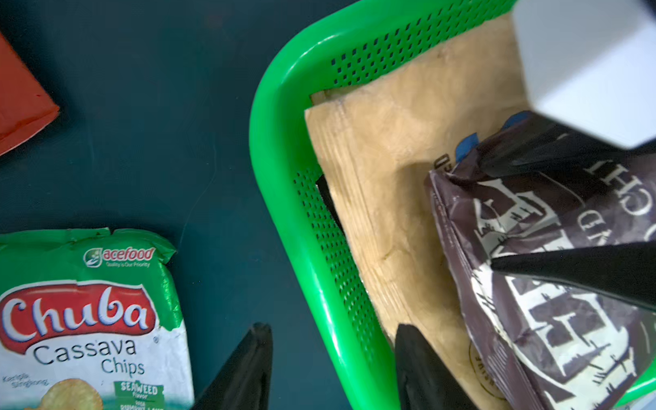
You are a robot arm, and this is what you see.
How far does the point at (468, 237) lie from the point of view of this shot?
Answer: 128 millimeters
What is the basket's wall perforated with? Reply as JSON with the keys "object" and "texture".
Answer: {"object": "basket", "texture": "small holes"}
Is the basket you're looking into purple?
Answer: No, it's bright green.
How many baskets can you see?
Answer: One.
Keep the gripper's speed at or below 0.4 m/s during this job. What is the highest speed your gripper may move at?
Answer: My gripper may move at up to 0.4 m/s.
